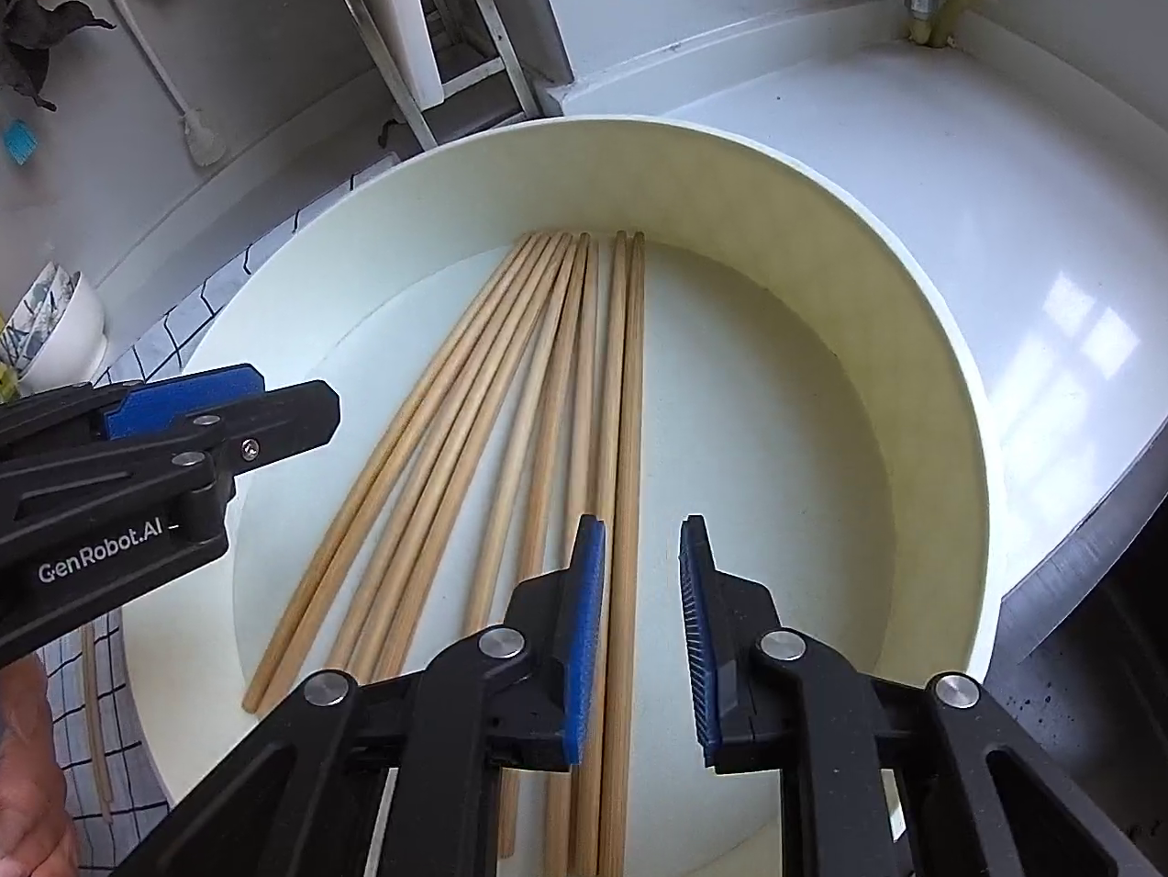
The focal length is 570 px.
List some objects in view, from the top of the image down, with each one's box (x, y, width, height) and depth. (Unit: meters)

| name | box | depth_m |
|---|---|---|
| wooden chopstick | [498, 234, 93, 624] | 0.172 |
| wooden chopstick | [243, 235, 294, 479] | 0.165 |
| wooden chopstick | [327, 236, 226, 446] | 0.208 |
| wooden chopstick | [333, 237, 235, 445] | 0.176 |
| wooden chopstick | [462, 253, 119, 382] | 0.210 |

